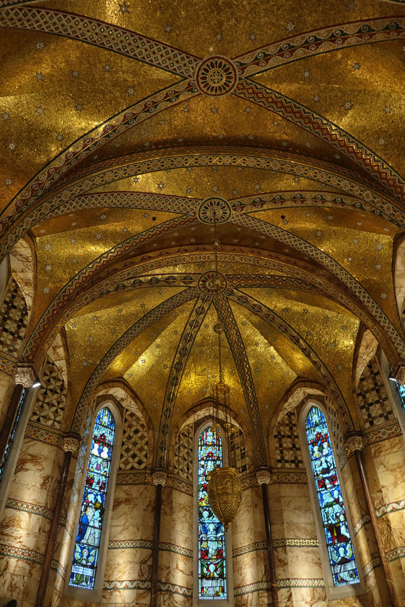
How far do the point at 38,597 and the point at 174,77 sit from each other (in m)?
8.97

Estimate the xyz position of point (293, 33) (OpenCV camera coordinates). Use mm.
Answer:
(1299, -3867, 8336)

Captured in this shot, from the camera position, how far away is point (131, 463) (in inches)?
535

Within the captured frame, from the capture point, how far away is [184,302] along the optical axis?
547 inches

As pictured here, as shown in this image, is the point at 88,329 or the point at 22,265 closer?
the point at 22,265

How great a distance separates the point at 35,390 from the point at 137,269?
3249 mm

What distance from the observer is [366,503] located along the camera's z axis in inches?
451

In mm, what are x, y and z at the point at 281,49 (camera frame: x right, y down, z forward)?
(1152, -3713, 8508)

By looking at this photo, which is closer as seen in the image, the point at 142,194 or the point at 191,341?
the point at 142,194

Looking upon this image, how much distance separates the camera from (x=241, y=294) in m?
13.7

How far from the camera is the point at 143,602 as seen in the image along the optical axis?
11656mm

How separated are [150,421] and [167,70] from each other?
8.46 metres

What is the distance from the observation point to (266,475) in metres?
13.4

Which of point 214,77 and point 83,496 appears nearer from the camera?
point 214,77

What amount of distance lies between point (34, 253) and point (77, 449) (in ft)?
13.7

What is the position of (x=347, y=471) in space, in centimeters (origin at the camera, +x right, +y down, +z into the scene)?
(310, 360, 1248)

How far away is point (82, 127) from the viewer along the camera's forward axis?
923 cm

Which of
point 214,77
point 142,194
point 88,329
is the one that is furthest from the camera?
point 88,329

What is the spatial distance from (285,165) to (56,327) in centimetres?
527

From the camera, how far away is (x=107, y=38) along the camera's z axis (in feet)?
27.2

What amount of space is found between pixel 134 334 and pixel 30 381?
373cm

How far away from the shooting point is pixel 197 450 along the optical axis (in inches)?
571

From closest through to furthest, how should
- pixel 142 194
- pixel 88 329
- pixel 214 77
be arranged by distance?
1. pixel 214 77
2. pixel 142 194
3. pixel 88 329
